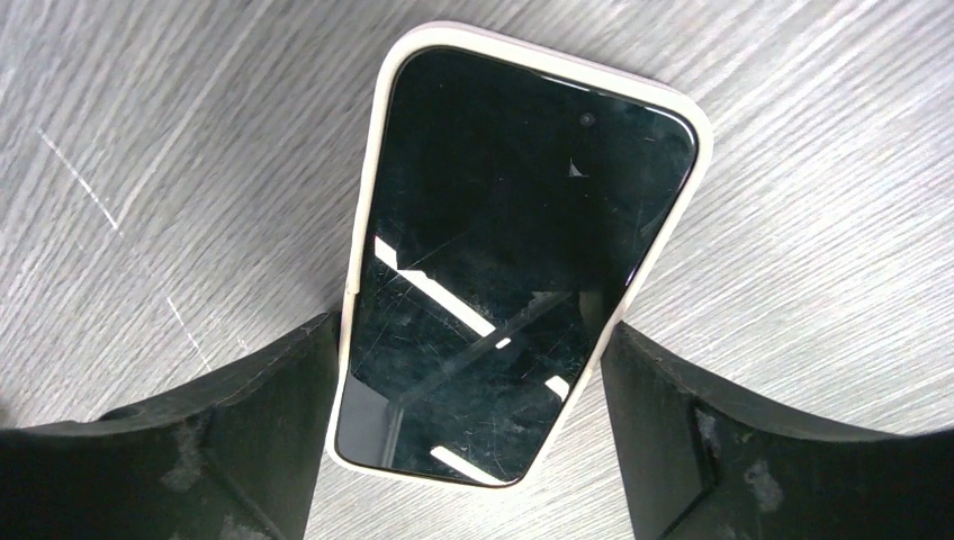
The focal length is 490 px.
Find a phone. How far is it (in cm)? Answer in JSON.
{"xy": [538, 154], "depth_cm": 11.5}
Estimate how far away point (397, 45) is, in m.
0.104
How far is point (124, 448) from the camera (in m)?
0.057
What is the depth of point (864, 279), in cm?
14.7
